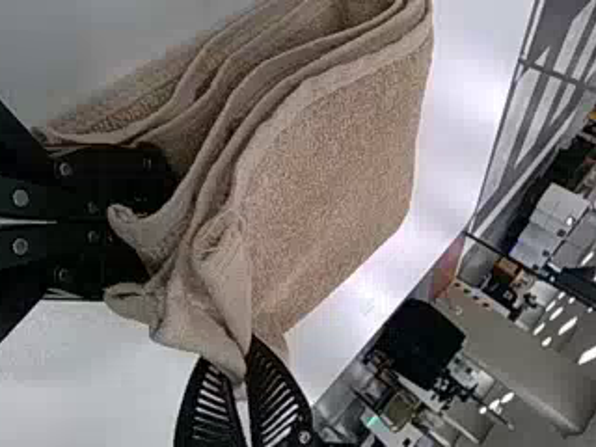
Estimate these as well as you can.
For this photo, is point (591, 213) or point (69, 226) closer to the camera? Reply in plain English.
Pretty sure it's point (69, 226).
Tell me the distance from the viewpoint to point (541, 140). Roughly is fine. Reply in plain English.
5.6 metres from the camera.
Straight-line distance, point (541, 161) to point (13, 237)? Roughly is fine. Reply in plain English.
Looks like 7.9 metres.
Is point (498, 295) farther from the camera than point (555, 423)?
yes
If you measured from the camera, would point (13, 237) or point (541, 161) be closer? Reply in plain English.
Should be point (13, 237).
